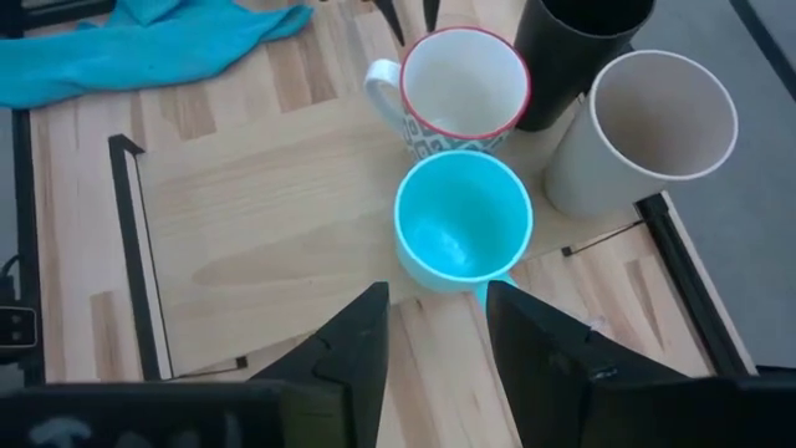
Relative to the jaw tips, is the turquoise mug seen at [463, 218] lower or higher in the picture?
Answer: higher
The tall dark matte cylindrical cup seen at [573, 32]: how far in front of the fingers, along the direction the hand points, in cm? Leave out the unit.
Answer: 17.7
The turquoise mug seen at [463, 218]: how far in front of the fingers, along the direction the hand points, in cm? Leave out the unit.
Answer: 19.4
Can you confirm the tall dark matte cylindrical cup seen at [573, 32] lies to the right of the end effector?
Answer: yes
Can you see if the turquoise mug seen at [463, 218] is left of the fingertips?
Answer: no
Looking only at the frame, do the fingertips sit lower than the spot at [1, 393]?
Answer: no
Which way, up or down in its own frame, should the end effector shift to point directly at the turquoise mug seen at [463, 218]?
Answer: down
